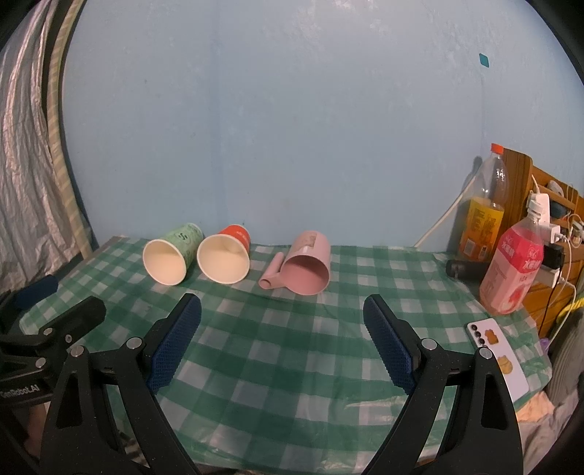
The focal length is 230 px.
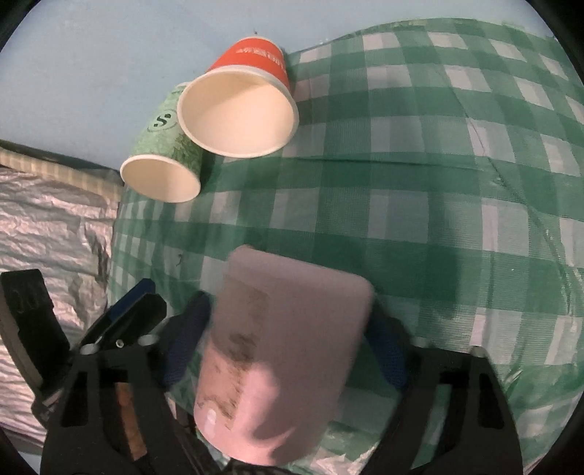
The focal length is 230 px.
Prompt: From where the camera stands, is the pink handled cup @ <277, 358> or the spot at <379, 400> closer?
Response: pink handled cup @ <277, 358>

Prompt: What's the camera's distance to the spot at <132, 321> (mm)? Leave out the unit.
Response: 105

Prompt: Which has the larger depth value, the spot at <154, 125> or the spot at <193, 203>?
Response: spot at <193, 203>

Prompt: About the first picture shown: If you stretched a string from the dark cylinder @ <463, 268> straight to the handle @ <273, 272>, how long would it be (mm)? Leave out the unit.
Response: 368

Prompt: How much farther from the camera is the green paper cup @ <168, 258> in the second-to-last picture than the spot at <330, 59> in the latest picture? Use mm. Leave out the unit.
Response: 227

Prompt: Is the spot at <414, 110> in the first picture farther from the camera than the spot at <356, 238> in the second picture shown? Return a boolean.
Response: True

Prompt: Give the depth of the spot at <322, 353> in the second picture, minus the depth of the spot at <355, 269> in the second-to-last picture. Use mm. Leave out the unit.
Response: -324

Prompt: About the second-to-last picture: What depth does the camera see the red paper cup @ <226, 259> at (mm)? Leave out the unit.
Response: 407

